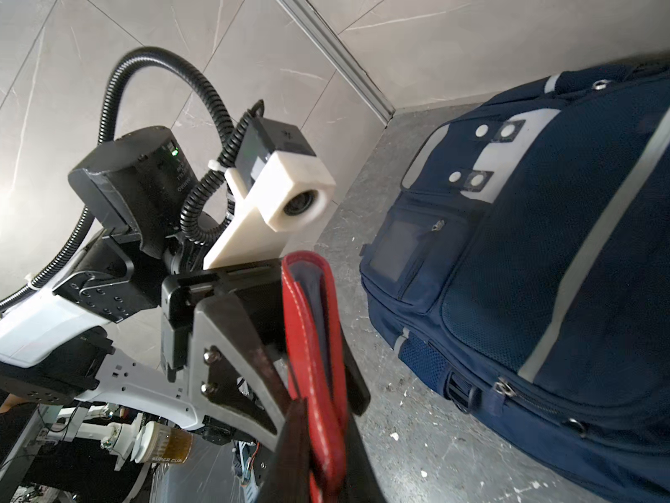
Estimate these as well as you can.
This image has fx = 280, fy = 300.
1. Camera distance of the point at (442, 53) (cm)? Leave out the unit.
53.9
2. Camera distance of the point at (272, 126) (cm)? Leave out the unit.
12.7
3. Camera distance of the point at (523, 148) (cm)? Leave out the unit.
30.5
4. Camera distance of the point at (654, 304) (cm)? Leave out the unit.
16.9
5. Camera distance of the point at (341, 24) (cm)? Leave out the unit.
64.1
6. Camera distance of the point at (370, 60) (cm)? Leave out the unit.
68.5
